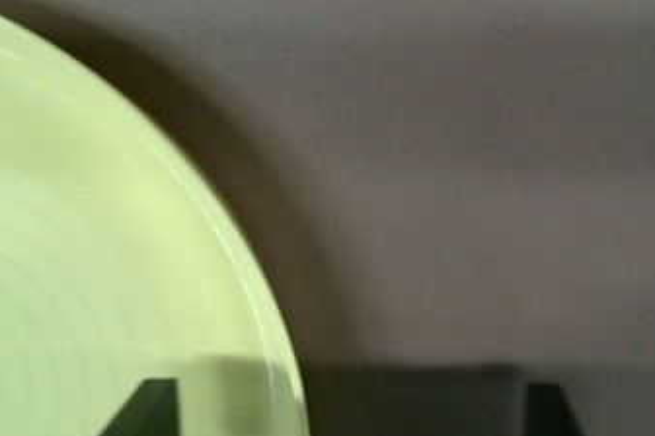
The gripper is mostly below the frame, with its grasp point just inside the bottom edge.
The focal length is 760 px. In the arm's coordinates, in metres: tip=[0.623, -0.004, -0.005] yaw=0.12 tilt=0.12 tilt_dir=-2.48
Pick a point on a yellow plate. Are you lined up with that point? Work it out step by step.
Yellow plate: at (6, 254)
Spot straight below the gripper: (361, 407)
Offset right in the picture: about -0.074 m
Offset up in the picture: about 0.037 m
Picture right, in the arm's axes = (cos(yaw), sin(yaw)) = (cos(0.12), sin(0.12)) = (0.993, 0.120)
Picture up, in the arm's axes = (-sin(yaw), cos(yaw)) = (-0.120, 0.993)
Move = offset right * picture right + offset up * picture up = -0.074 * (0.993, 0.120) + 0.037 * (-0.120, 0.993) = (-0.078, 0.028) m
Target = tip + move = (0.623, -0.004) + (-0.078, 0.028) = (0.545, 0.024) m
Distance to move = sqrt((-0.078)^2 + 0.028^2) = 0.083 m
Lined up (within 0.02 m)? 0.083 >= 0.02, so no
